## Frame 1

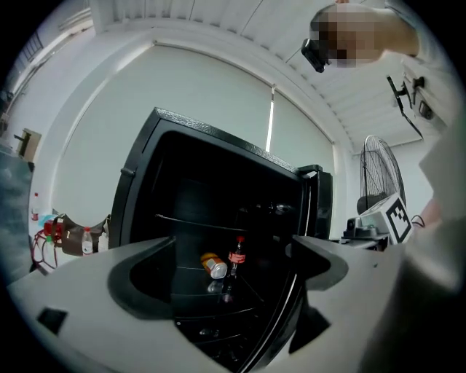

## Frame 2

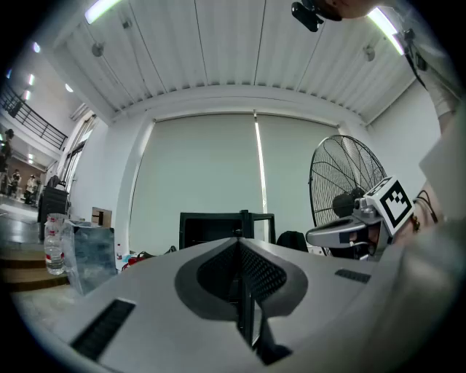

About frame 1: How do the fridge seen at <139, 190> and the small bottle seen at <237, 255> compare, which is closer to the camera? the fridge
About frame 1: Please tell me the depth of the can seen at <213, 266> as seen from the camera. 31.2 centimeters
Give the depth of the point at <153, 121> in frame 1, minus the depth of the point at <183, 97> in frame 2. -130.7 centimeters
